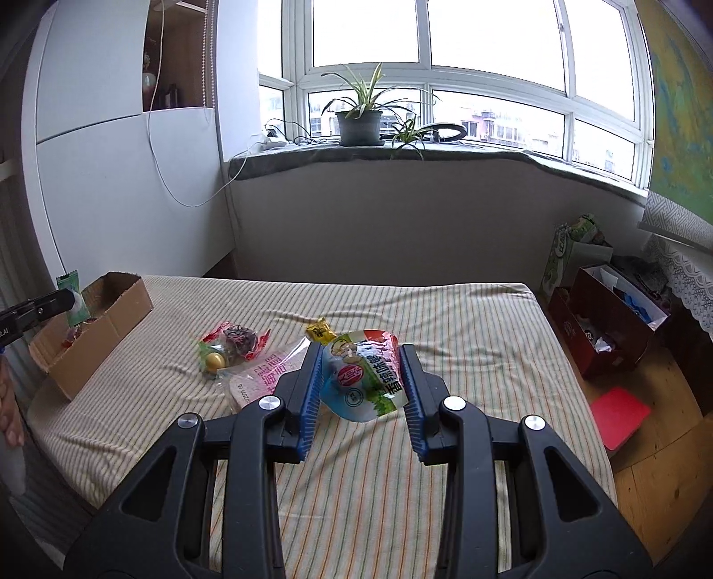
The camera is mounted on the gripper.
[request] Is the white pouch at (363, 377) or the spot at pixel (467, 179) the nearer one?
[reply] the white pouch at (363, 377)
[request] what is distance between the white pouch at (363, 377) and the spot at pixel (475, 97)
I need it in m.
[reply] around 1.601 m
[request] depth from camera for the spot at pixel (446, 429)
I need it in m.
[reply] around 0.068 m
